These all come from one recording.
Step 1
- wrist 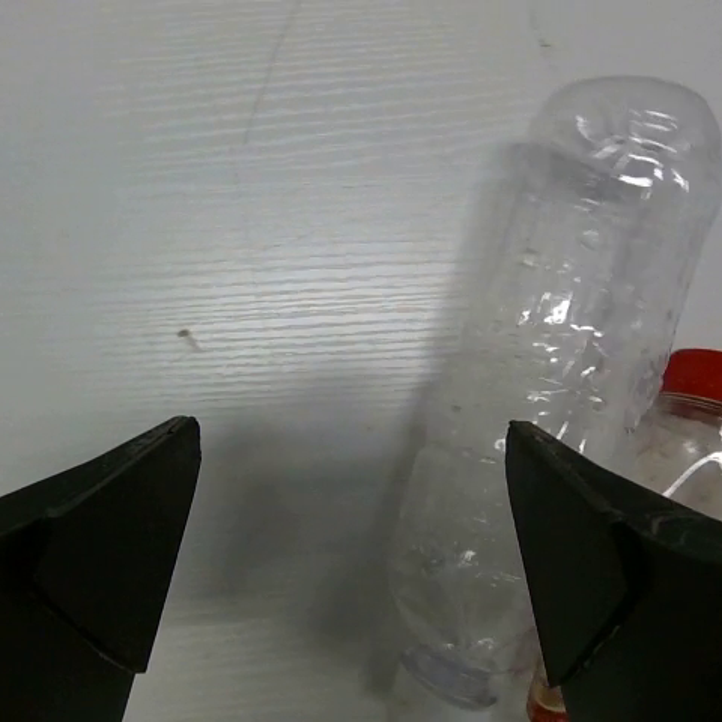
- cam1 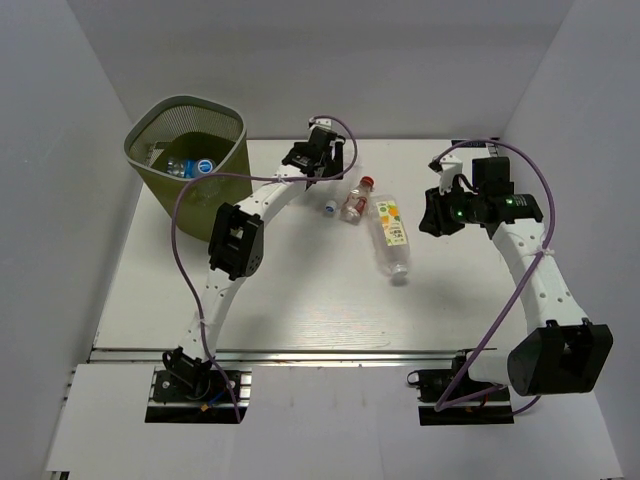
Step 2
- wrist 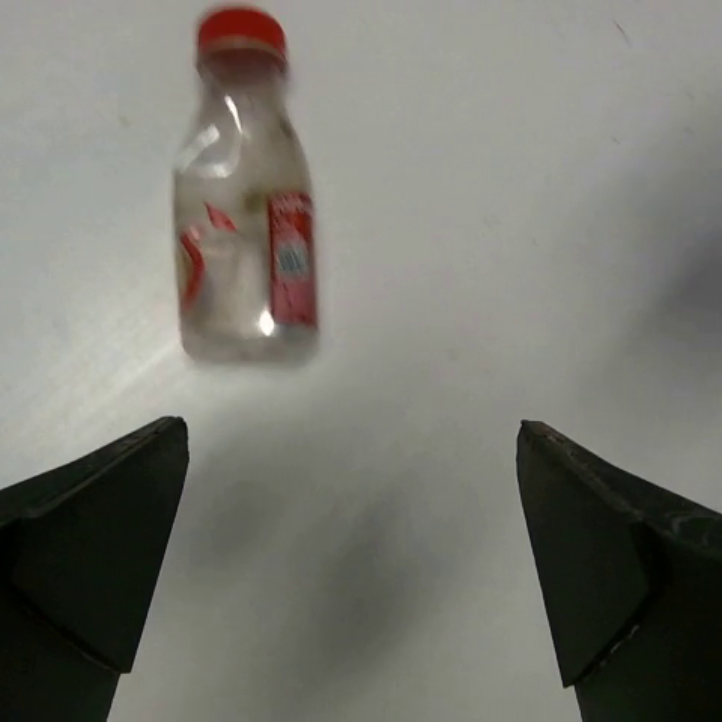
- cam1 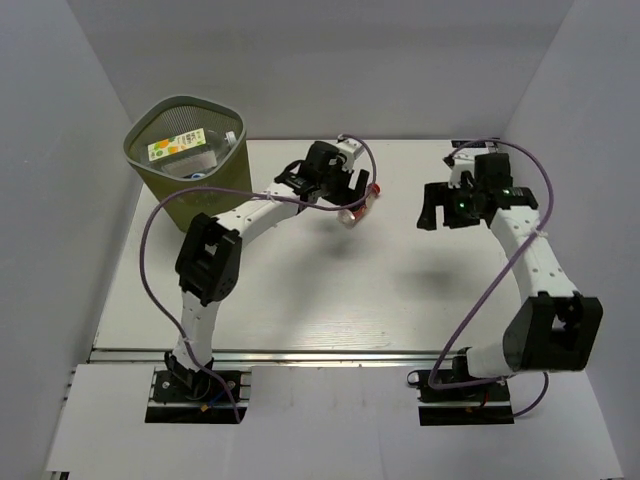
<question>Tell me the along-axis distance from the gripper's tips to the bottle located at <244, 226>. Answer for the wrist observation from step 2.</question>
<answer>4.4 inches</answer>
